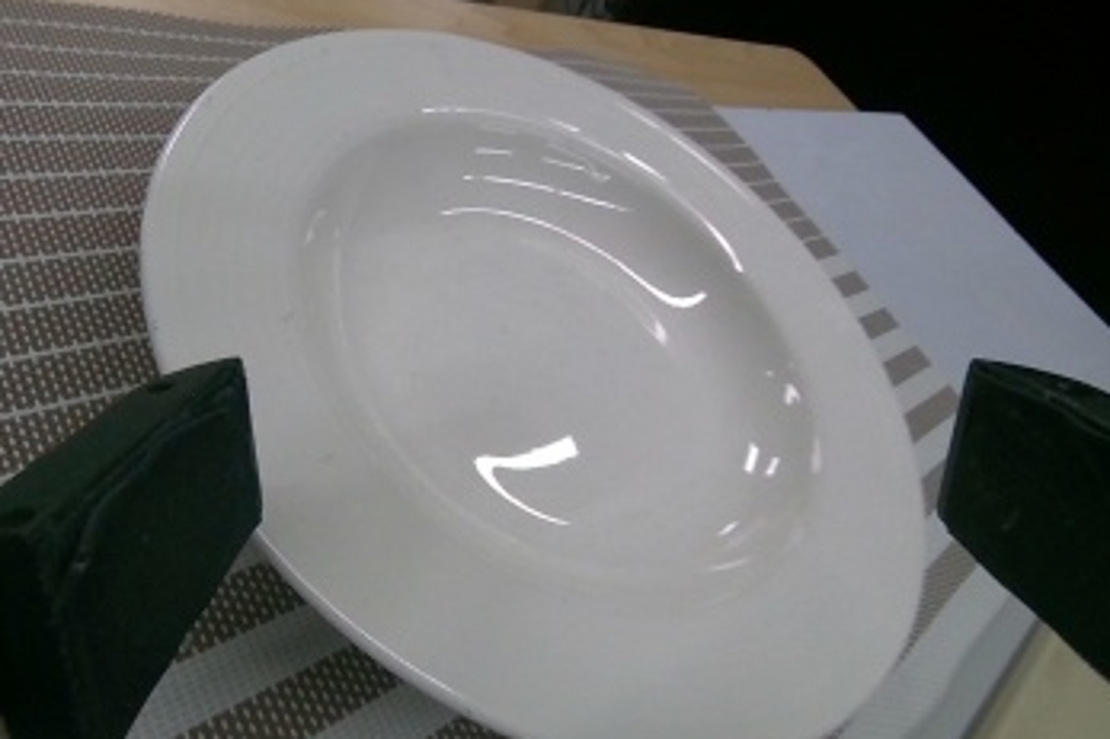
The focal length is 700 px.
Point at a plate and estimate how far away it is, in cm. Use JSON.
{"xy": [593, 484], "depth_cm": 18.5}
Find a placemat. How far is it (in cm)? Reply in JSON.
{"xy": [17, 97], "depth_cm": 18.0}
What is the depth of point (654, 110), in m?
0.344
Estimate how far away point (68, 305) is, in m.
0.153
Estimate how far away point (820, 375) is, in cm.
21.7
